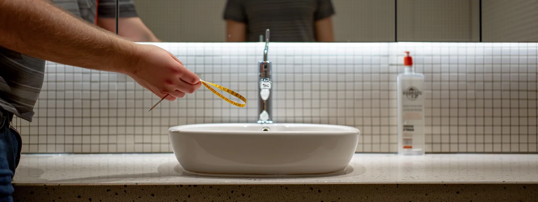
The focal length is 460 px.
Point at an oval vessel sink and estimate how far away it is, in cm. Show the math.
Pixel: (263, 147)
Endpoints: (173, 147), (355, 147)
Span in the image = 355 - 173 = 182 px
Physical span ≈ 41.7 cm
Depth = focal length * physical span / span in the image = 460 * 41.7 / 182 = 105.4 cm
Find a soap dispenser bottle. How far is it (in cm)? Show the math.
Pixel: (410, 110)
Endpoints: (408, 52), (411, 154)
Span in the image = sqrt((411 - 408)^2 + (154 - 52)^2) = 102 px
Physical span ≈ 31.1 cm
Depth = focal length * physical span / span in the image = 460 * 31.1 / 102 = 140.3 cm
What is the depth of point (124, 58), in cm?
93.4
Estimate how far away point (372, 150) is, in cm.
144.1
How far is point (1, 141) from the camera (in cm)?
91.8
